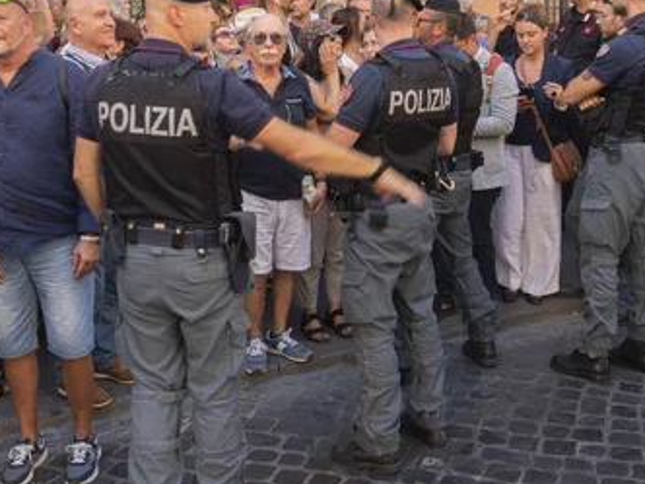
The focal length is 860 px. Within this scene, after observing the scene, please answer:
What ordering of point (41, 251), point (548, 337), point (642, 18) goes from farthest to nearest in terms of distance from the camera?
point (548, 337) > point (642, 18) > point (41, 251)

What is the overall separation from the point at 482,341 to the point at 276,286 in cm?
121

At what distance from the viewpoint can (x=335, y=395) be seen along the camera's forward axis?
15.2 ft

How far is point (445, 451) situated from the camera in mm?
4003

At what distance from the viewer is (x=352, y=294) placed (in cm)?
381

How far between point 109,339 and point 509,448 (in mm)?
2202

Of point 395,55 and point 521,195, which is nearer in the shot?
point 395,55

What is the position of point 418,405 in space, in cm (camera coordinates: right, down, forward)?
(44, 75, 405)

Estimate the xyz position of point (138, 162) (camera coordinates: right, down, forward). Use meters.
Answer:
(-0.65, -0.28, 3.00)

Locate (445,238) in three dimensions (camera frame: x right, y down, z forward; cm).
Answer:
(68, -2, 474)

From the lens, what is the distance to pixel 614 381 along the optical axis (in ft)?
15.4

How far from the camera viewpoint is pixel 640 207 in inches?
185

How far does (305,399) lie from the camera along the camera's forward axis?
4601mm

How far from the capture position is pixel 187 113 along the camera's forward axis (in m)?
2.90

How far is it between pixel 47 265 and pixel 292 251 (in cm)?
162

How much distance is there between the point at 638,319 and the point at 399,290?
159 centimetres

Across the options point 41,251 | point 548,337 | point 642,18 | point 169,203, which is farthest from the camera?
point 548,337

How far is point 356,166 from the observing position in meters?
2.84

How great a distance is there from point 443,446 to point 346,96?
167 cm

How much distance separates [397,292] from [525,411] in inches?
37.6

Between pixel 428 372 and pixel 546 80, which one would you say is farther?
pixel 546 80

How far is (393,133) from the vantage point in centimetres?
377

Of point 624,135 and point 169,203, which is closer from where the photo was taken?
point 169,203
